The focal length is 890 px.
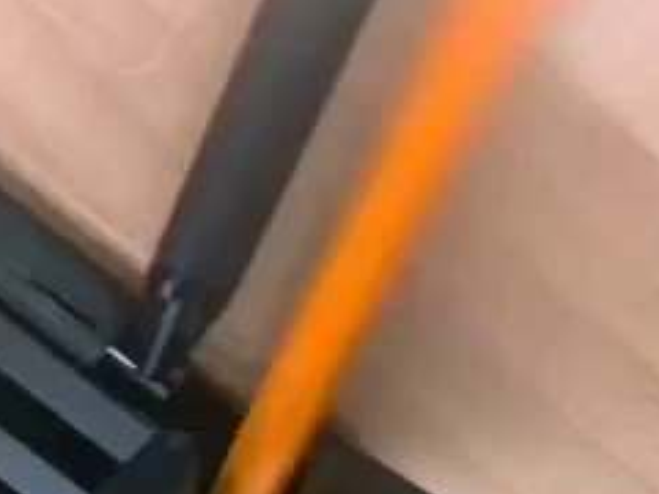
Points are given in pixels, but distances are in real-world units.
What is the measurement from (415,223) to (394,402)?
0.064ft

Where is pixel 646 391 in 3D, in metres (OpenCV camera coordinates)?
(0.032, 0.015, 0.098)

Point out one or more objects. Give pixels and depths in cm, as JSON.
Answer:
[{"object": "orange pencil", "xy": [437, 122], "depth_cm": 8.4}, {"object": "black pen", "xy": [278, 80], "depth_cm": 8.3}]

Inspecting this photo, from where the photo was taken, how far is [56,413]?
9.3 centimetres

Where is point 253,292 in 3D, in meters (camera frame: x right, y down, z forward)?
(-0.008, 0.005, 0.091)

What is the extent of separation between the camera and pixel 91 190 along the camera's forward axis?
0.09 meters

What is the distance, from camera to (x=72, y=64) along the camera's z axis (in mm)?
86

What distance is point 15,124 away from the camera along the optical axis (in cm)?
8.7

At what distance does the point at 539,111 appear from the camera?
86 mm

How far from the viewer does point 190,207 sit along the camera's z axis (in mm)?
86

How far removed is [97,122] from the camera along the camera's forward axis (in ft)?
0.29

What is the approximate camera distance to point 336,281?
0.288 ft

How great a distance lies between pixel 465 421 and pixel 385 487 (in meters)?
0.02

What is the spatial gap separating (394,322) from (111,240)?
30 millimetres

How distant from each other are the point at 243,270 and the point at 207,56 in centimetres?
2.1
